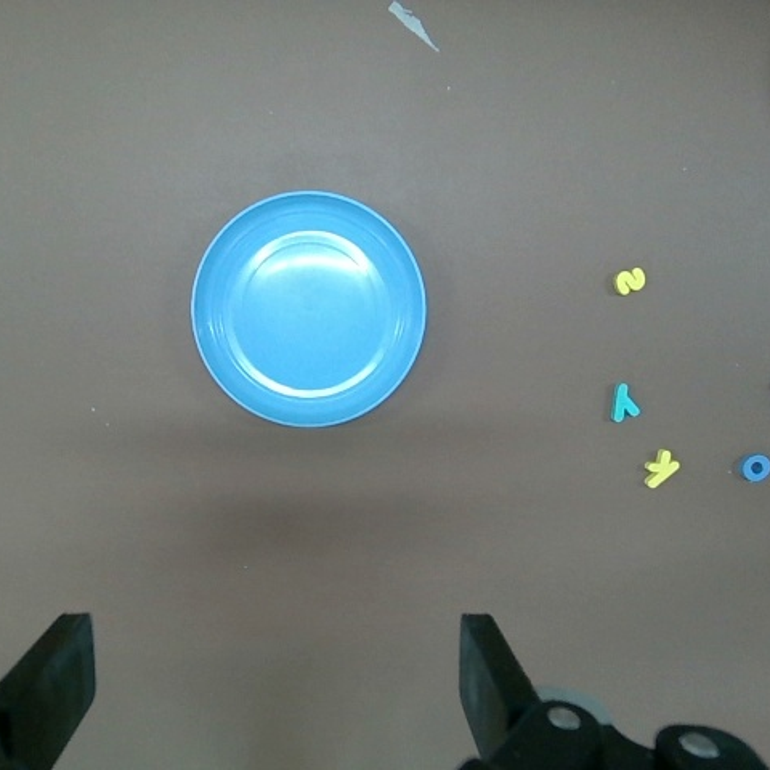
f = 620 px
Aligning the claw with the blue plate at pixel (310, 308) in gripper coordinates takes 0.3 centimetres to the right and 10.1 centimetres up.
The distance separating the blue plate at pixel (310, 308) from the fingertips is 39.8 centimetres.
